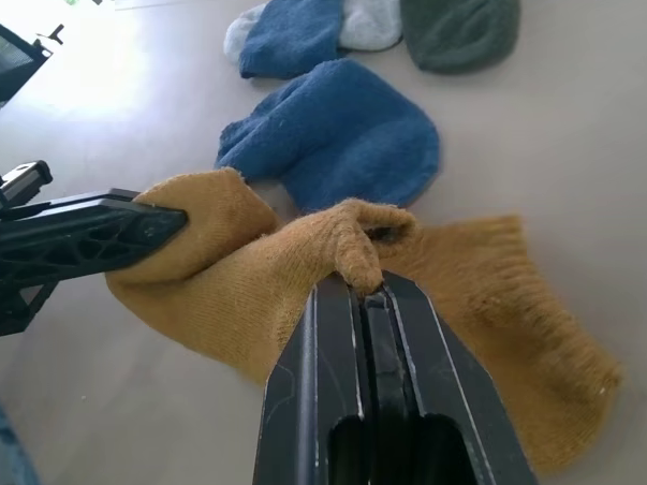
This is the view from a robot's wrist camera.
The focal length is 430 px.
| depth of pixel [641, 416] | 127 mm |
| measured distance pixel [135, 167] to pixel [15, 437] | 204 mm |
| pixel [163, 219] z-depth | 168 mm |
| pixel [376, 30] vs pixel [46, 473] nearer | Pixel [46, 473] |
| pixel [135, 167] z distance from camera | 342 mm |
